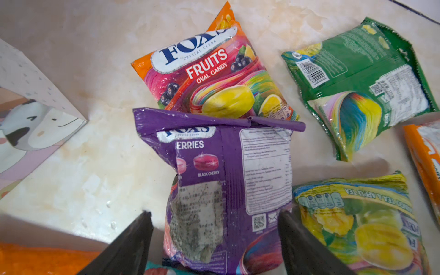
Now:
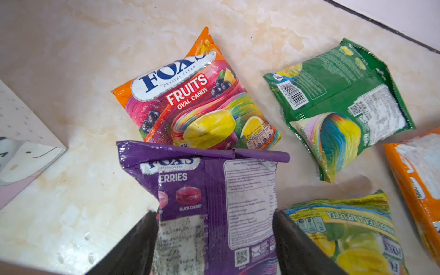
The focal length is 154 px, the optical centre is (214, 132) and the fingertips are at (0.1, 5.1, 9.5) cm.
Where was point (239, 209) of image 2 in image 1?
[256, 176]
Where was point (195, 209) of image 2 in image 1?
[213, 175]
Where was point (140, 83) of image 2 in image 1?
[160, 56]
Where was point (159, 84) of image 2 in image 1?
[179, 57]
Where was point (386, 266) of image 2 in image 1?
[403, 241]
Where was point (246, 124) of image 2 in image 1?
[264, 101]
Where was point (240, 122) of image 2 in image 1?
[259, 99]
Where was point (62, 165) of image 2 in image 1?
[84, 136]
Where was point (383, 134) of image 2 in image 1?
[404, 115]
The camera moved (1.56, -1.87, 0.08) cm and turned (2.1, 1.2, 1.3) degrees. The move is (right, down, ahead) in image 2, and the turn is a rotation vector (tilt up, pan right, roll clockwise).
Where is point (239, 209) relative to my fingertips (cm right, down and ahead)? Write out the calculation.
Same point in image 1: (256, 176)
Lens distortion: small
With the camera's turn undone = (256, 176) rotated by (-2.1, -1.2, -1.3) degrees = (254, 181)
Disparity in y = 181 - 209 = -28 px
Pixels from centre = 181 - 132 = 49 px
Depth = (focal length * move down - pixels from centre * move ahead) / disparity = (154 * (-1.87) - 49 * 0.08) / (-28) = (-287.98 - 3.92) / (-28) = -291.9 / (-28) = 10.4 cm
Right of the camera ≈ 1.7 cm
Down from the camera ≈ 4.8 cm
From the fingertips = (right, down, depth) - fingertips = (1.7, 4.8, 10.4) - (0.1, 5.1, 9.5) = (1.6, -0.3, 0.9) cm
Would the fingertips close on that exact spot? maybe
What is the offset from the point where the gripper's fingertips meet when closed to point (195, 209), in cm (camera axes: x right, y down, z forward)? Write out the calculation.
Same point in image 1: (213, 175)
Lens distortion: small, but non-square pixels can throw off triangulation
Estimated depth ≈ 9.9 cm
Right of the camera ≈ -1.2 cm
Down from the camera ≈ 4.6 cm
From the fingertips = (right, down, depth) - fingertips = (-1.2, 4.6, 9.9) - (0.1, 5.1, 9.5) = (-1.3, -0.5, 0.4) cm
Would the fingertips close on that exact spot? maybe
